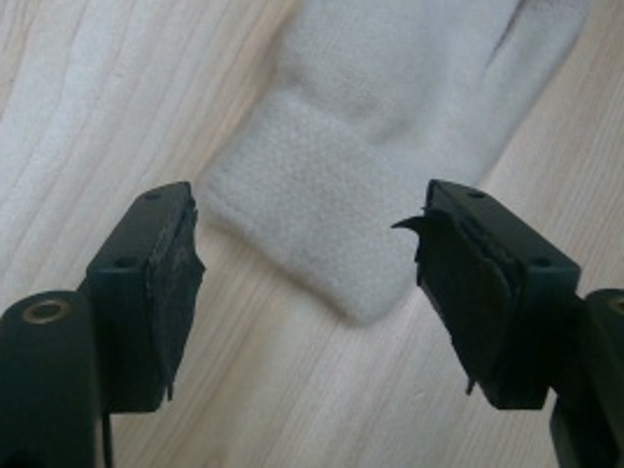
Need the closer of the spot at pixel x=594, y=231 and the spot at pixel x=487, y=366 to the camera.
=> spot at pixel x=487, y=366
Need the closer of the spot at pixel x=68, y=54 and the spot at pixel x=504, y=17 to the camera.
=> spot at pixel x=68, y=54
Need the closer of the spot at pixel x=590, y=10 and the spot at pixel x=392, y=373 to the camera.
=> spot at pixel x=392, y=373
